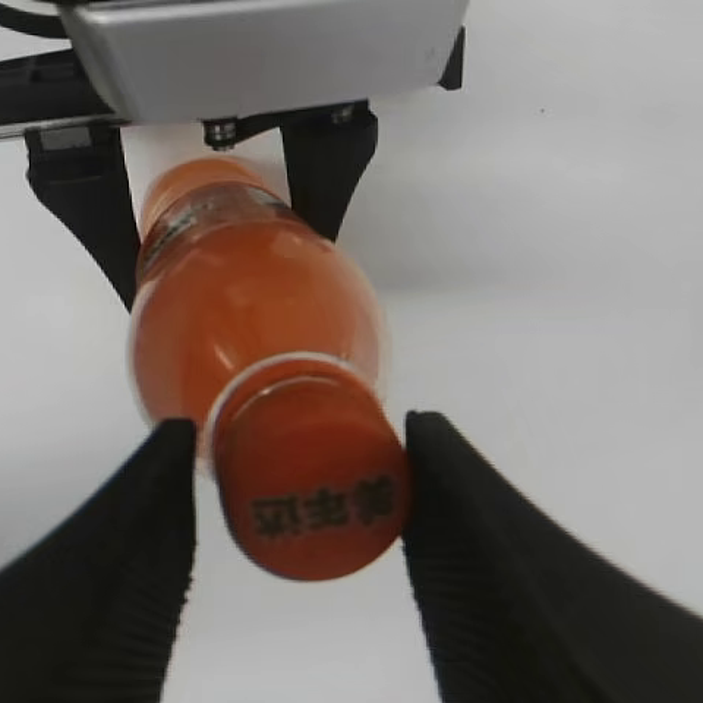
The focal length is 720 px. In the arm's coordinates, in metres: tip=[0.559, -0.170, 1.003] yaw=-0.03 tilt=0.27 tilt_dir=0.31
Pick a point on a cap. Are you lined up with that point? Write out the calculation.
Cap: at (309, 476)
Going straight down, the gripper lands at: (304, 476)
Error right in the image ≈ -0.005 m
Error up in the image ≈ 0.013 m
Image right, in the arm's axes = (cos(yaw), sin(yaw)) = (cos(-0.03), sin(-0.03)) = (1.000, -0.030)
Image up, in the arm's axes = (-sin(yaw), cos(yaw)) = (0.030, 1.000)
Move = error right × image right + error up × image up = -0.005 × (1.000, -0.030) + 0.013 × (0.030, 1.000) = (-0.005, 0.013) m
Goal = tip + move = (0.559, -0.170) + (-0.005, 0.013) = (0.554, -0.157) m
Length of the move = √((-0.005)² + 0.013²) = 0.014 m
Lined up (within 0.02 m)? 0.014 < 0.02, so yes
